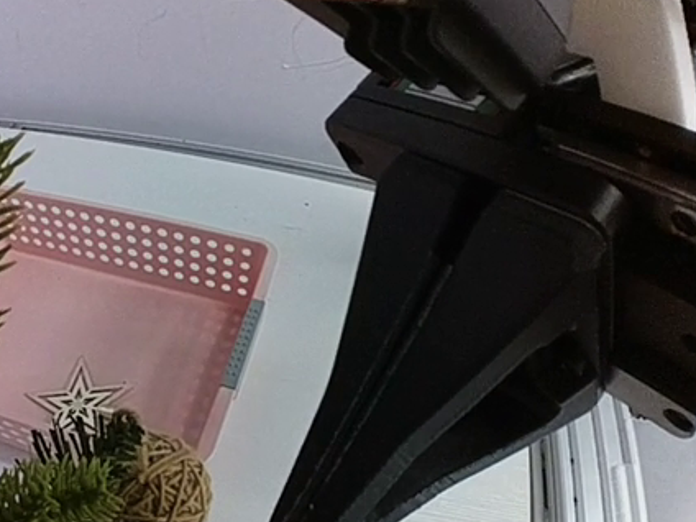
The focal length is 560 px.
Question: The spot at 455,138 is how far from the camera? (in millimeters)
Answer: 104 millimeters

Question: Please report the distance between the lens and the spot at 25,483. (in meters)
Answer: 0.091 meters

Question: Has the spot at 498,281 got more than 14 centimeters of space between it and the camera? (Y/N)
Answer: N

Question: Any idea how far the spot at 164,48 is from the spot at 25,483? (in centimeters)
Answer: 60.8 centimeters

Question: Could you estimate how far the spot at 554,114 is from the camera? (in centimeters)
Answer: 10.0 centimeters

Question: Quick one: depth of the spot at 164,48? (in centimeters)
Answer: 60.1 centimeters

